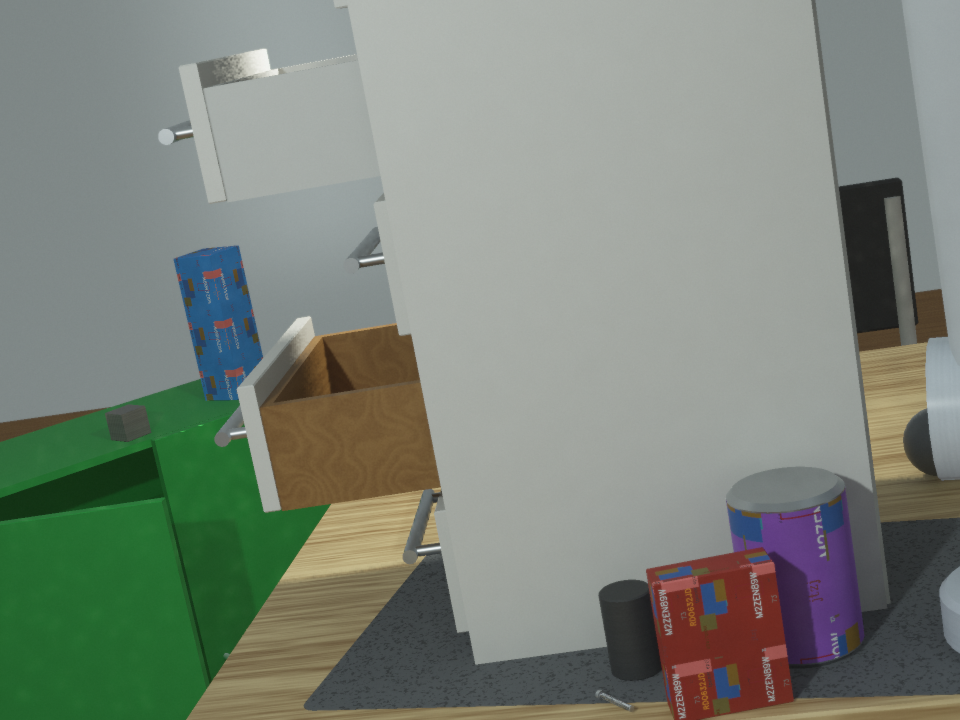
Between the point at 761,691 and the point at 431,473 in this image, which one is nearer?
the point at 761,691

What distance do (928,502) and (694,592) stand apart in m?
0.368

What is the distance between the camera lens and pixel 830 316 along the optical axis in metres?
0.963

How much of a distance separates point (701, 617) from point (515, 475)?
6.78 inches

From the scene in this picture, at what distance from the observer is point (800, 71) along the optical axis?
3.043ft

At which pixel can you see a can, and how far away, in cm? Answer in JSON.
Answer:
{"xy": [804, 557], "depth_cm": 92.3}

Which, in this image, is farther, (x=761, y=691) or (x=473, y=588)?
(x=473, y=588)

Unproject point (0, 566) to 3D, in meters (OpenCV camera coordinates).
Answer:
(-0.567, 0.244, 1.792)

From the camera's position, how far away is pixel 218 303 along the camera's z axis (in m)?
2.150

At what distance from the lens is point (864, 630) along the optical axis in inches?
38.64

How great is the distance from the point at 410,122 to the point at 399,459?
231 millimetres

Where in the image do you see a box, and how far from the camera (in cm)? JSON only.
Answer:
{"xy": [720, 634], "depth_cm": 89.3}

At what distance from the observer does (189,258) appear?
2.153m

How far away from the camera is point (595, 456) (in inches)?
39.20

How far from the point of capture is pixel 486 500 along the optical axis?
3.307ft

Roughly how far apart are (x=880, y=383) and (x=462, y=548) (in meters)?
0.649

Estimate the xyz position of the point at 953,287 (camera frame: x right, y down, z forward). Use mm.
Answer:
(266, -41, 853)

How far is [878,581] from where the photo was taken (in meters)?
1.003
